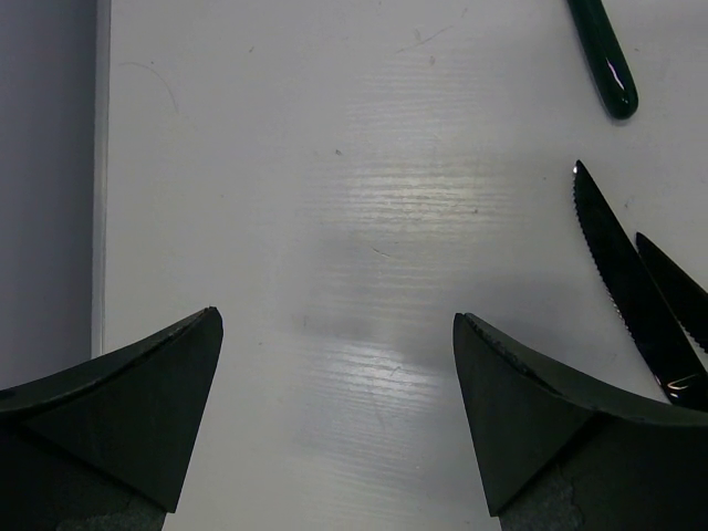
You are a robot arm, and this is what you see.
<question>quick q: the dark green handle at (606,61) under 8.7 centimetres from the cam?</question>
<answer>no</answer>
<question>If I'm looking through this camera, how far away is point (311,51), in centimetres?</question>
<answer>I'd estimate 23.1 centimetres.</answer>
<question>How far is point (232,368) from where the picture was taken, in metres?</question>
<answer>It's about 0.249 metres away.</answer>
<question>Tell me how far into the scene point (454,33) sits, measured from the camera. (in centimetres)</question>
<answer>Point (454,33) sits about 21.1 centimetres away.</answer>
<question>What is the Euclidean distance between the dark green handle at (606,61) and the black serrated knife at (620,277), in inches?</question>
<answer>Estimated: 3.8 inches.</answer>
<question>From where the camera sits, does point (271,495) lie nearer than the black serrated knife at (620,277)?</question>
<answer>no</answer>
